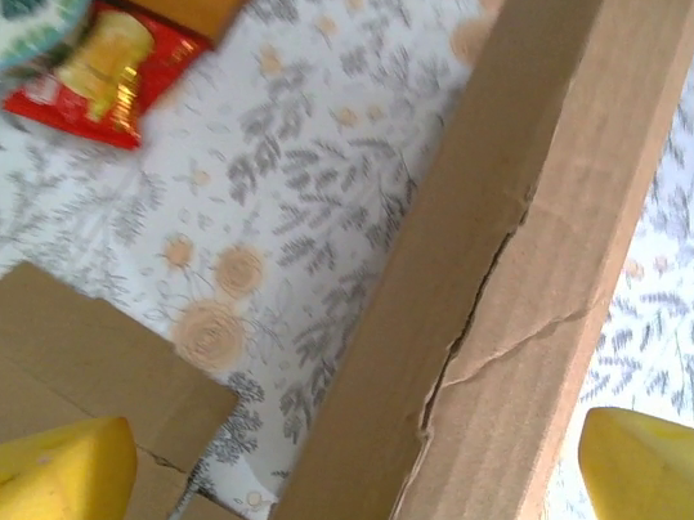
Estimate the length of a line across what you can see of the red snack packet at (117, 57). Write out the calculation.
True size ≈ 9.1 cm
Edges: (67, 130), (148, 14)
Apparent size = √((148 - 67)² + (130 - 14)²) = 141 px
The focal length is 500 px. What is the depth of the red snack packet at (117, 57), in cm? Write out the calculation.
Depth = focal length × true size / apparent size = 500 × 9.1 / 141 = 32.3 cm
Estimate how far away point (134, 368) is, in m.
0.273
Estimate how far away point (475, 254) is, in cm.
13.8
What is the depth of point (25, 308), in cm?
27.6
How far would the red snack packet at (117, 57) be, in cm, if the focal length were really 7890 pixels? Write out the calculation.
Depth = focal length × true size / apparent size = 7890 × 9.1 / 141 = 509.2 cm
